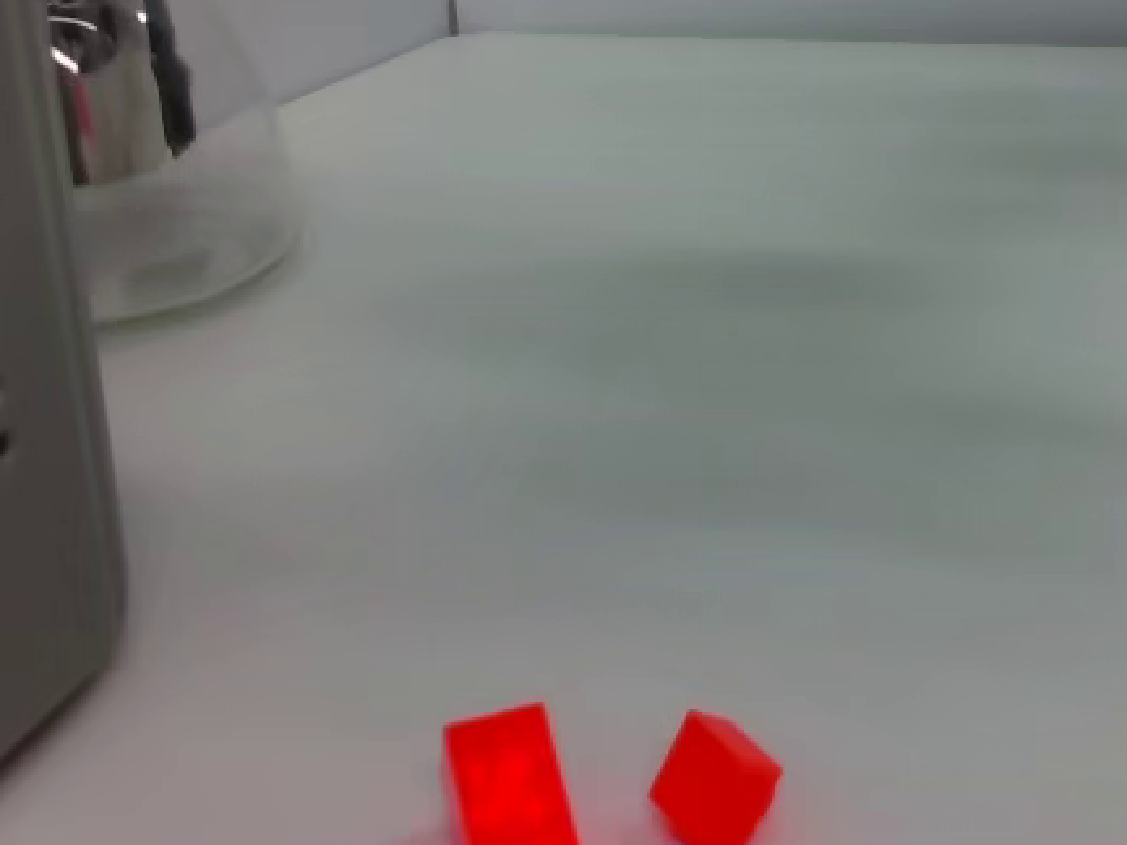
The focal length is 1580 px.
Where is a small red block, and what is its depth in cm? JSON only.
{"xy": [716, 783], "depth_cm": 25.0}
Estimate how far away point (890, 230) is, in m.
0.529
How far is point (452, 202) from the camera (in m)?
0.581
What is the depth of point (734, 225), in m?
0.543
